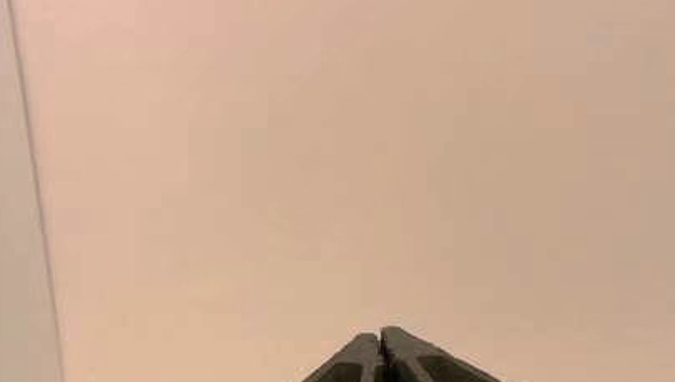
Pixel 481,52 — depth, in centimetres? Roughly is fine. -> 57 centimetres, roughly.
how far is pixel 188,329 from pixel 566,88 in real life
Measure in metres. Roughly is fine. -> That's roughly 0.38 metres.
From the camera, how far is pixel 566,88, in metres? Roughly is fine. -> Roughly 0.58 metres from the viewpoint.
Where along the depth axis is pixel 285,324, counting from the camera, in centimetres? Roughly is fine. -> About 64 centimetres.
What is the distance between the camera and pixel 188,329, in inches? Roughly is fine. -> It's roughly 25 inches from the lens.
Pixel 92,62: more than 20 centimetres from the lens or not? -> Yes.
